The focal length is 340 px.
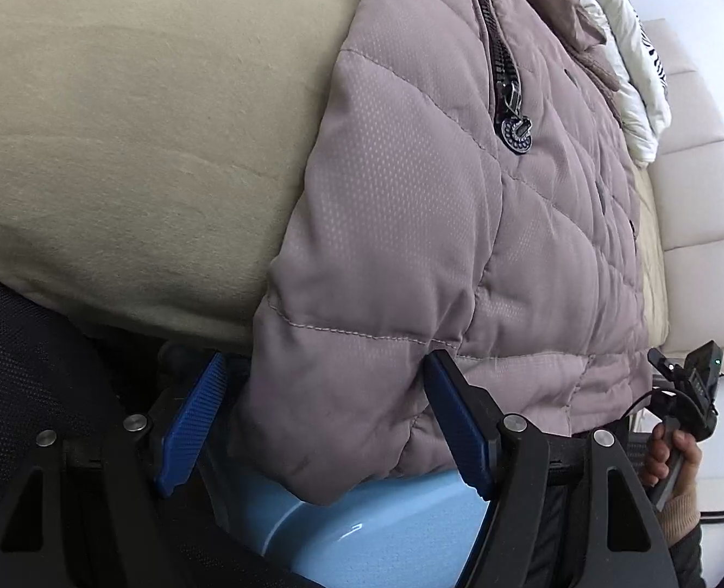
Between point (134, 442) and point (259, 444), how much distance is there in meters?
0.051

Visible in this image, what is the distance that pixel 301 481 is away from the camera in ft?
0.365

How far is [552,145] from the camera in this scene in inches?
6.34

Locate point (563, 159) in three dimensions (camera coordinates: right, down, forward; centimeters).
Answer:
(12.3, -7.7, 16.5)

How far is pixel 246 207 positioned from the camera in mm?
93

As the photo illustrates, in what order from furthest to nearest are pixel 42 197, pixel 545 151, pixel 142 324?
pixel 545 151
pixel 142 324
pixel 42 197

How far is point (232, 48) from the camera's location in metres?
0.078

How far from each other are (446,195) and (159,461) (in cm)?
11.4

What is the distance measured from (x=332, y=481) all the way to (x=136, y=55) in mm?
160

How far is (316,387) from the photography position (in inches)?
3.94

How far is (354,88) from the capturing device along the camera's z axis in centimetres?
8.5

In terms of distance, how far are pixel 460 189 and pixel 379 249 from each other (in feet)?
0.139

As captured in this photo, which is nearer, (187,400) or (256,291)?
(187,400)

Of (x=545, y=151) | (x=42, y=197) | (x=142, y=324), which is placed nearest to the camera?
(x=42, y=197)

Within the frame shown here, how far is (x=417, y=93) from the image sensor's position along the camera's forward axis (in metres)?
0.099

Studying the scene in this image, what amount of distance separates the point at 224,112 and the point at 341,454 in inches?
4.61

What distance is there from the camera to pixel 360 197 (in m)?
0.093

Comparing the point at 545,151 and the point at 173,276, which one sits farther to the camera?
the point at 545,151

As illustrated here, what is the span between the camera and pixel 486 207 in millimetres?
127

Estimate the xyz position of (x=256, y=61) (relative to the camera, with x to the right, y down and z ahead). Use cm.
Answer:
(-3.0, -7.0, 8.1)

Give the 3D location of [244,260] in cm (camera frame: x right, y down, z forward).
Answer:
(-3.5, -1.0, 9.8)

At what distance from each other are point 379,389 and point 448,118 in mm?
98

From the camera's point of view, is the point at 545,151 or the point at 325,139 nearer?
the point at 325,139
